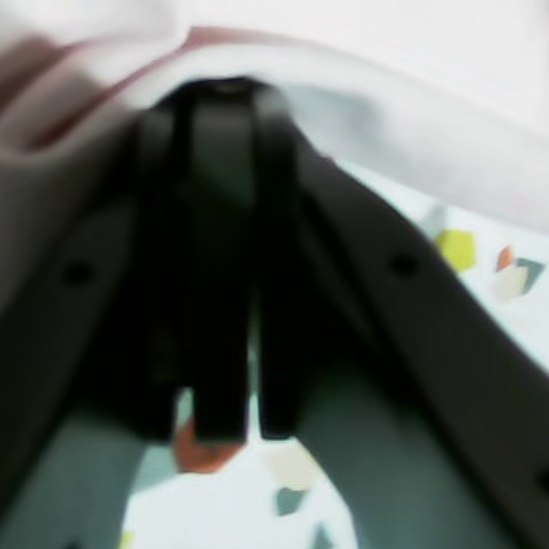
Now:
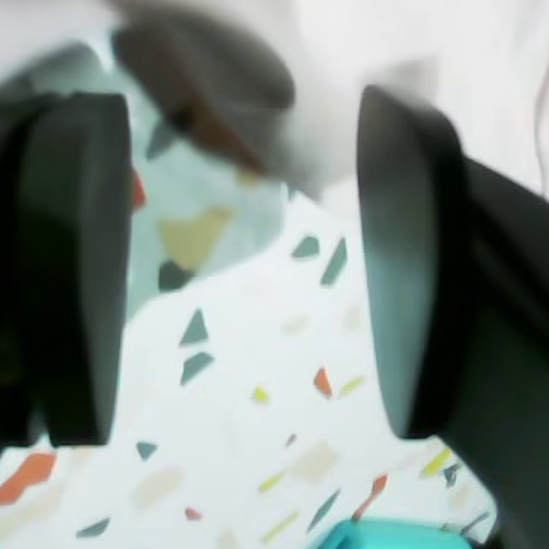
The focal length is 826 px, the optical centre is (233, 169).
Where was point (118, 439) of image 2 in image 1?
out of view
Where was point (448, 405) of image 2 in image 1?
on the gripper
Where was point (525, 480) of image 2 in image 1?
on the gripper
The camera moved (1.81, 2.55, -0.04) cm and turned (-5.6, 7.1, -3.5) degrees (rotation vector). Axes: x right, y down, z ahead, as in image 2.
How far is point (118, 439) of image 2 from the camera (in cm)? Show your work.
Same point in image 1: out of view, so can't triangulate
Depth by eye ~ 18.3 cm
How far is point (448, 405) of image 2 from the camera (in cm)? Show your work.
Same point in image 1: it moves with the camera, so can't triangulate
Depth by eye ~ 9.1 cm
